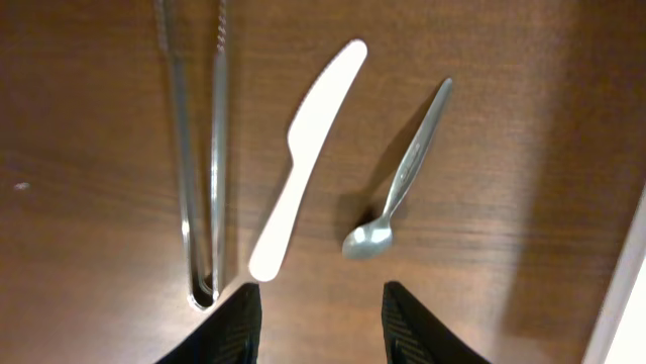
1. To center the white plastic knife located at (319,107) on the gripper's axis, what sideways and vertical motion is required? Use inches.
0.1 in to the left / 1.0 in up
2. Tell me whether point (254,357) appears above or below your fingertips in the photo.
below
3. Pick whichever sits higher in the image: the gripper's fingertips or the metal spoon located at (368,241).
the metal spoon located at (368,241)
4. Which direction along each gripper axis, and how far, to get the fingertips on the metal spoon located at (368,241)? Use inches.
1.2 in to the right / 2.3 in down / 4.3 in forward
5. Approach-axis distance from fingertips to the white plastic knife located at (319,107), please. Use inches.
roughly 5.1 in
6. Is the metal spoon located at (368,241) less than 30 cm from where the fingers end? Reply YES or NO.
YES
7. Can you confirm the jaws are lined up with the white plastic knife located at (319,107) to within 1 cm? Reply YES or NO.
NO
